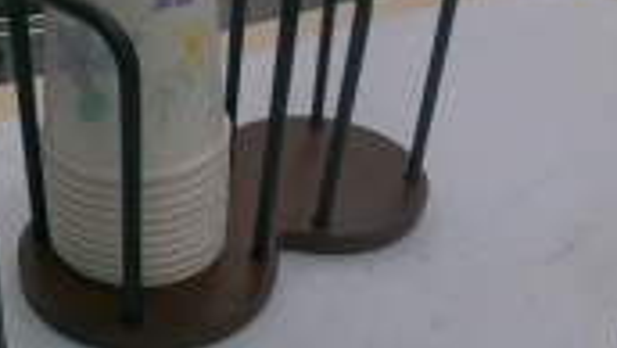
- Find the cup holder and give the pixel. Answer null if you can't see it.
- (328, 188)
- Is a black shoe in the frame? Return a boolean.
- false
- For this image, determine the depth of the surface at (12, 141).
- 392 millimetres
